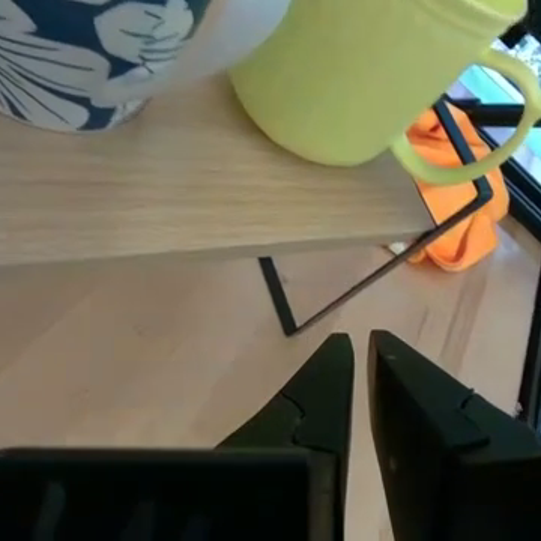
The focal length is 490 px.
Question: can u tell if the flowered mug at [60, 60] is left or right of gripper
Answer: Left

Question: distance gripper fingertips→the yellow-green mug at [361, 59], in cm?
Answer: Around 10.7 cm

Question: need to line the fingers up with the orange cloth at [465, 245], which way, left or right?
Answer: Right

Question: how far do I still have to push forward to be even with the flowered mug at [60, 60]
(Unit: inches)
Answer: Around 1.5 in

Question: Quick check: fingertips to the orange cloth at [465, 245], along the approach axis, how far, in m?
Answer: Around 0.345 m

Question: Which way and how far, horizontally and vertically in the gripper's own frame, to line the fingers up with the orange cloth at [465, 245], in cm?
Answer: 13.4 cm right, then 7.5 cm down

